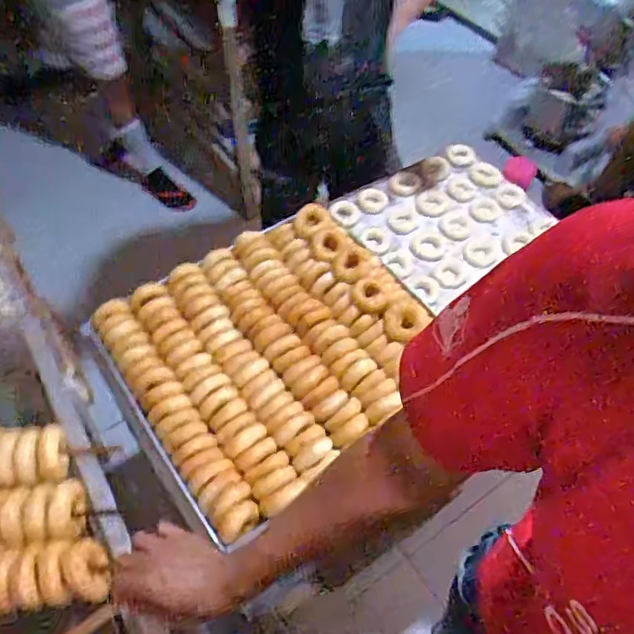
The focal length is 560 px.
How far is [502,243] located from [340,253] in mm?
353

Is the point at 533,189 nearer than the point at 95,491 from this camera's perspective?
No

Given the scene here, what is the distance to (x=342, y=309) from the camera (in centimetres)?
98.3

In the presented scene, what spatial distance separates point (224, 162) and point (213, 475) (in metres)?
0.775

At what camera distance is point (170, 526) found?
686 millimetres

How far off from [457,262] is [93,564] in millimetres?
824

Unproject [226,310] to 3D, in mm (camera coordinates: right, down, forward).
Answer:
(-160, -11, 980)

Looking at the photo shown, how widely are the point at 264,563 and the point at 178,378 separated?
0.350 meters

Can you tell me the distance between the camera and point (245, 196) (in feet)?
4.881

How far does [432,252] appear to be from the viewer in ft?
3.730

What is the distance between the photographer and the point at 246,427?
85.8cm

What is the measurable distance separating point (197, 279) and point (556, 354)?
61.7cm

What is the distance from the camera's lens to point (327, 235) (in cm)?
106.7

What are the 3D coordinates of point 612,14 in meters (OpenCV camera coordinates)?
(1.124, -1.150, 2.112)

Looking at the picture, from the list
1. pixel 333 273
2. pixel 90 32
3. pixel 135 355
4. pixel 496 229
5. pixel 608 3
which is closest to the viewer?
pixel 90 32

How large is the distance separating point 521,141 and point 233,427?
2.020 meters

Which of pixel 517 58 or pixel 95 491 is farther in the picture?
pixel 517 58

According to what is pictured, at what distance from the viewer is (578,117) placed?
2.293 metres

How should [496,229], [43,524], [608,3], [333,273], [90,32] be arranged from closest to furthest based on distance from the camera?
[90,32] → [43,524] → [333,273] → [496,229] → [608,3]

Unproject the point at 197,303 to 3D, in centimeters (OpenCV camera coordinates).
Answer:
(-21.1, -2.5, 98.6)

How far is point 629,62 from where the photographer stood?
218.8cm

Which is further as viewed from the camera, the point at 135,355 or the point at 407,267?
the point at 407,267

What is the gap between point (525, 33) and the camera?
2.132 m
